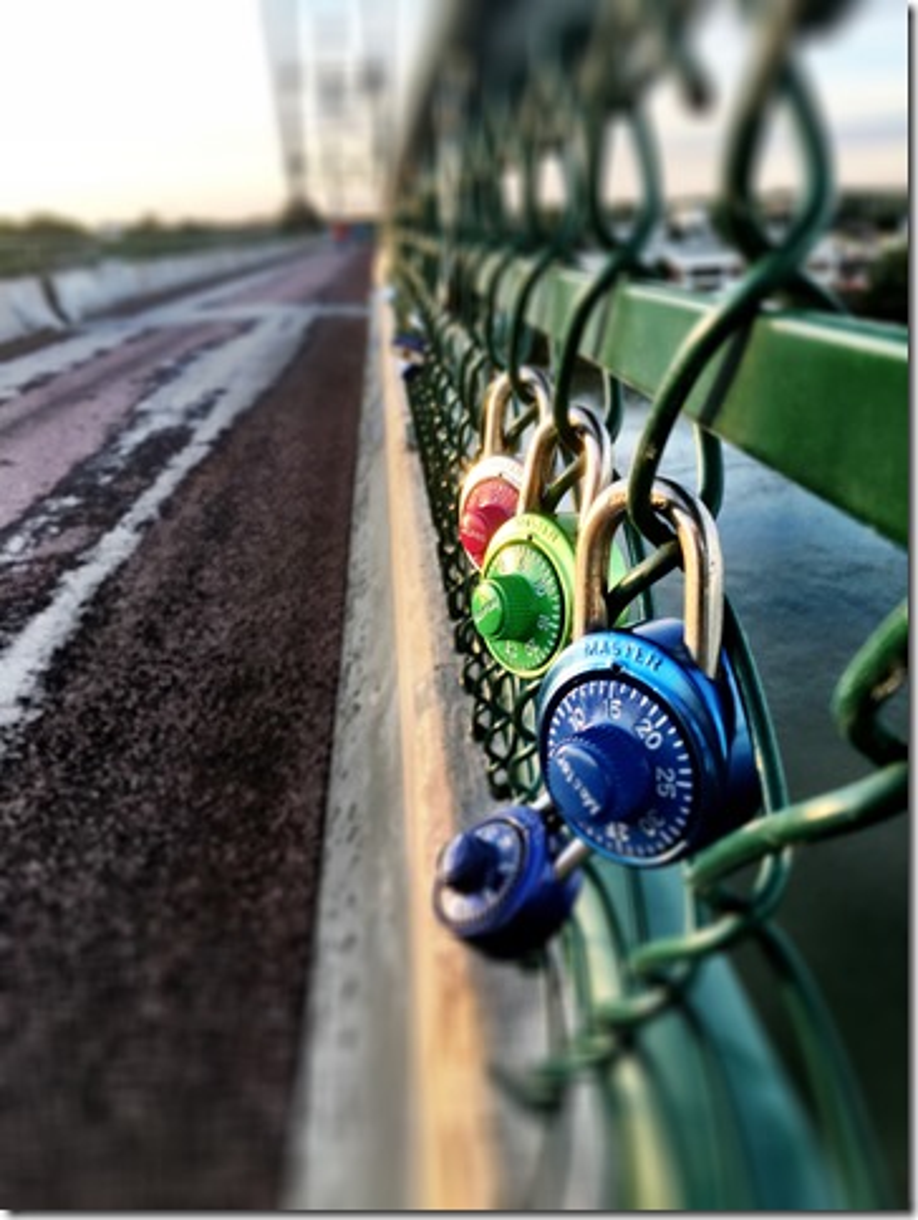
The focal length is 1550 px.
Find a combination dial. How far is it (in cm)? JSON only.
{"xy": [621, 770], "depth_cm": 33.4}
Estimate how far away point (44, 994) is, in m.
0.422
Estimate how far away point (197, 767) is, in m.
0.566
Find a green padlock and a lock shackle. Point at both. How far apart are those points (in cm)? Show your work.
Green padlock: pixel (540, 555), depth ~ 41.6 cm
Lock shackle: pixel (692, 555), depth ~ 33.7 cm
Difference across the image ~ 2.9 cm
Depth difference = 41.6 - 33.7 = 7.9 cm
Straight-line distance = sqrt(difference across the image**2 + depth difference**2) = sqrt(2.9**2 + 7.9**2) = 8.4 cm
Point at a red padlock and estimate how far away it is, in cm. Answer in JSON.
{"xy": [495, 467], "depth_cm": 49.1}
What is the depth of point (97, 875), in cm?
48.2
